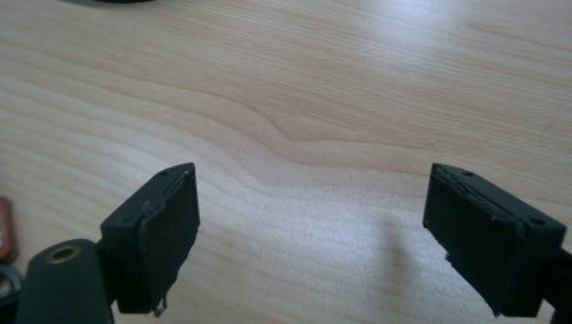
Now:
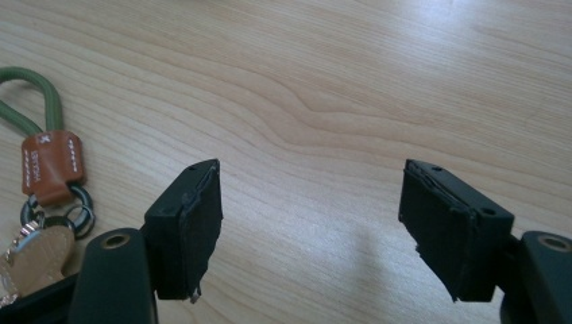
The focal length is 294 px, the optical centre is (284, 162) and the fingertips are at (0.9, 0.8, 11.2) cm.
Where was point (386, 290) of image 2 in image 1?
out of view
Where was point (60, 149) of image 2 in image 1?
out of view
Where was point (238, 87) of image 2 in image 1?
[201, 116]
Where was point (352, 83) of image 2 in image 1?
[337, 101]
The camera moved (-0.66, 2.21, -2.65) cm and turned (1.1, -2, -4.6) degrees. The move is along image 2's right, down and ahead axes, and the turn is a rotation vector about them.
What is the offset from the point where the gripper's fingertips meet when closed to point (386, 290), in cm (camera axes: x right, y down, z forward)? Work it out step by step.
Match in image 1: out of view, so can't triangulate
Depth by eye ≈ 12.2 cm
Right of the camera = (x − centre x) × depth / focal length = (386 − 284) × 12.2 / 294 = 4.2 cm
Down from the camera = (y − centre y) × depth / focal length = (290 − 162) × 12.2 / 294 = 5.3 cm
From the fingertips = (right, down, depth) − fingertips = (4.2, 5.3, 12.2) − (0.9, 0.8, 11.2) = (3.3, 4.5, 1.0) cm
Between the fingers? no
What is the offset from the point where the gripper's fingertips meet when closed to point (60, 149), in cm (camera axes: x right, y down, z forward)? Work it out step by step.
Match in image 1: out of view, so can't triangulate
Depth by eye ≈ 14.7 cm
Right of the camera ≈ -11.4 cm
Down from the camera ≈ -0.7 cm
From the fingertips = (right, down, depth) − fingertips = (-11.4, -0.7, 14.7) − (0.9, 0.8, 11.2) = (-12.3, -1.5, 3.5) cm
Between the fingers? no
